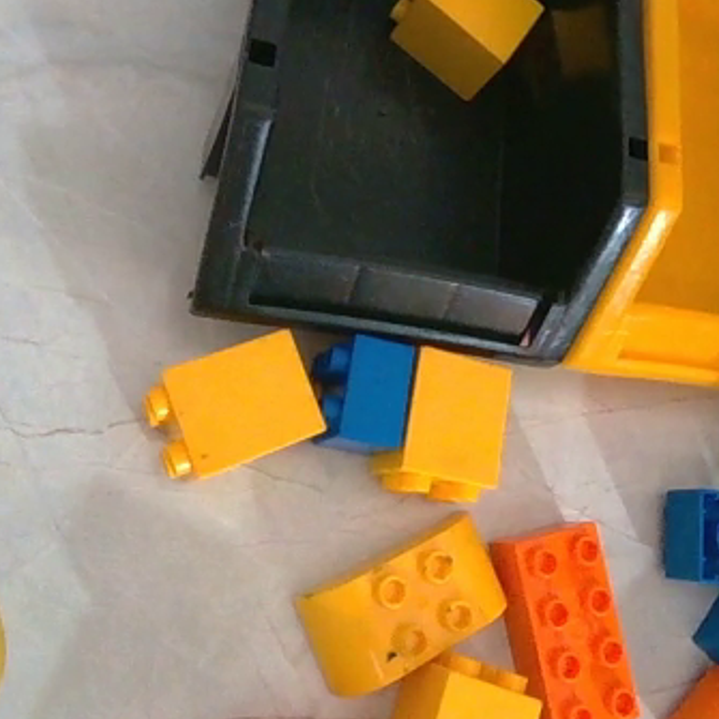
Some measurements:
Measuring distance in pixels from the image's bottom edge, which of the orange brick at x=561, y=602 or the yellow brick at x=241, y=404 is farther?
The yellow brick
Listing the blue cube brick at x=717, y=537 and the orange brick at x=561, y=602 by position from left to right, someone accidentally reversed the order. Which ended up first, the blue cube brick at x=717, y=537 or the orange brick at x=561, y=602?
The blue cube brick
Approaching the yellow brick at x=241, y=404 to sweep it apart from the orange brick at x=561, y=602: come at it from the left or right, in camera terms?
Right
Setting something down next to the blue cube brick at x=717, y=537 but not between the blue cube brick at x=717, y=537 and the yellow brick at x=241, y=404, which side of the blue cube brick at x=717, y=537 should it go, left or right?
Right
